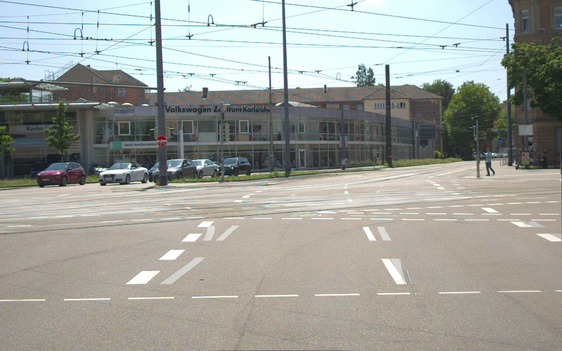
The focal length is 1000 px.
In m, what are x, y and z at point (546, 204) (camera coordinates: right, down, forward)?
(7.46, 0.90, 28.02)

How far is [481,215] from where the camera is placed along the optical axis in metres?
24.2

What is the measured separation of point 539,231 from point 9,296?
1187 cm

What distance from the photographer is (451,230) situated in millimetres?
20219

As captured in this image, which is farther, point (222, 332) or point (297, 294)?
point (297, 294)

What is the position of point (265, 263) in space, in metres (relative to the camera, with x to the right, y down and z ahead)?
(-0.21, 1.35, 14.91)

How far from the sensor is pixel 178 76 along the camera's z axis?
182 feet

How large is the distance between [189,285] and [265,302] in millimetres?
1772

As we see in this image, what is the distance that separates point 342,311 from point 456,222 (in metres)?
12.7

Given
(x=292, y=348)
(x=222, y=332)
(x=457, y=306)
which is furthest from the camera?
(x=457, y=306)

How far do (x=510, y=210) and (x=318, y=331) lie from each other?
17.9 meters

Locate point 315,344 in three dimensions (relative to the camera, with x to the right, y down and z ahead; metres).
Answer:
(0.30, 1.45, 8.47)

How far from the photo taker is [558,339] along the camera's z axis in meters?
8.63

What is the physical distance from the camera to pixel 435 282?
41.8ft

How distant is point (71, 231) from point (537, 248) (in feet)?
29.8

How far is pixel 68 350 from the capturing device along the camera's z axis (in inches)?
320

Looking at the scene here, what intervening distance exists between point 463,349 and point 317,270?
19.3ft

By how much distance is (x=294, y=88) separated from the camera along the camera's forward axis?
76.7 m

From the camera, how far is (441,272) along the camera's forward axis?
1380 cm

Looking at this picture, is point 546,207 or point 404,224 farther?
point 546,207

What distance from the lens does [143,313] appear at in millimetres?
10233

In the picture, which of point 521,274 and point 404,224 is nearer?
point 521,274

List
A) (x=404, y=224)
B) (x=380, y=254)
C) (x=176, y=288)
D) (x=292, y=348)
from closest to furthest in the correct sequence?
(x=292, y=348), (x=176, y=288), (x=380, y=254), (x=404, y=224)
